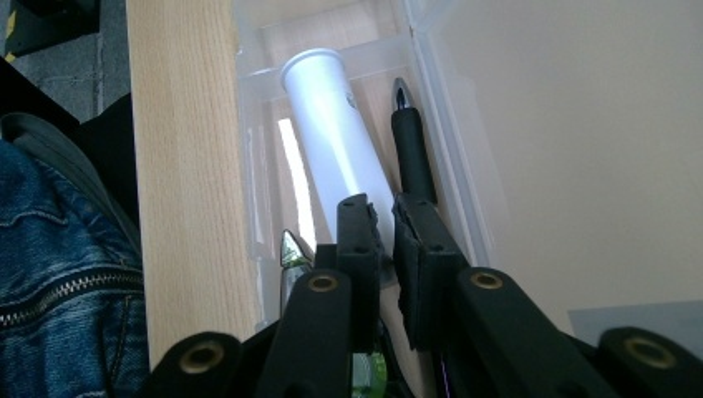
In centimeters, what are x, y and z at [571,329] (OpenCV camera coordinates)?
(7.2, 4.2, 11.6)

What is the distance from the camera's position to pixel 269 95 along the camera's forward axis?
0.162 metres

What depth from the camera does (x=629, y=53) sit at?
0.137 metres

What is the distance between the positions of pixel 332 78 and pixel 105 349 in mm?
169

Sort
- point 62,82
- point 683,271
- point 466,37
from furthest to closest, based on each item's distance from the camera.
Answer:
point 62,82, point 466,37, point 683,271

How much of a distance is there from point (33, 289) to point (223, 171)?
0.114 m

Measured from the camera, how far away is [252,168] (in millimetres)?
154

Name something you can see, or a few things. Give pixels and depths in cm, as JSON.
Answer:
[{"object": "black pen", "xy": [412, 153], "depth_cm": 13.8}, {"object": "white tube", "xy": [335, 138], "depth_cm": 11.7}]

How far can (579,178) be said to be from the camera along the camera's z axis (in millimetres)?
128

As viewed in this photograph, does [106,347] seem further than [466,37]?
Yes

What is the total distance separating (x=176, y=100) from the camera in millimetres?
171

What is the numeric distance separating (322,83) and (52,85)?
1.268 meters

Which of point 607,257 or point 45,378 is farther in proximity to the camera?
point 45,378

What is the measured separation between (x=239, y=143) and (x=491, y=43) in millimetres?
115

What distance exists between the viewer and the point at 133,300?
0.622ft

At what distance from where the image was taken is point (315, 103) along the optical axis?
0.444ft

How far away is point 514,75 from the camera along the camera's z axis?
0.469 feet

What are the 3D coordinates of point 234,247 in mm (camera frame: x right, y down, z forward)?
(-47, 19, 146)
